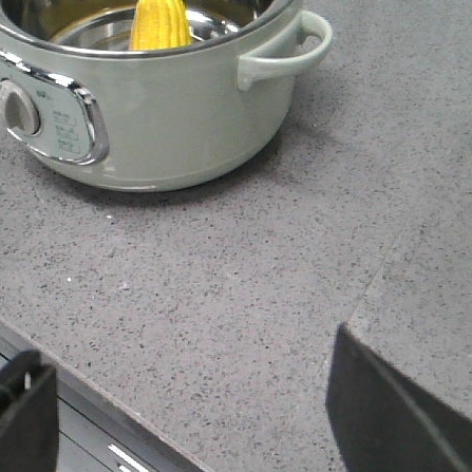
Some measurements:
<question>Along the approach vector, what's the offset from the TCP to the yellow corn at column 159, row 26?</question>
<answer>About 13.3 in along the axis.</answer>
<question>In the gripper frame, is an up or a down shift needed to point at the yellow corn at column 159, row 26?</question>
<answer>It's up.</answer>
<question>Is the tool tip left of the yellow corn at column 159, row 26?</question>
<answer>No</answer>
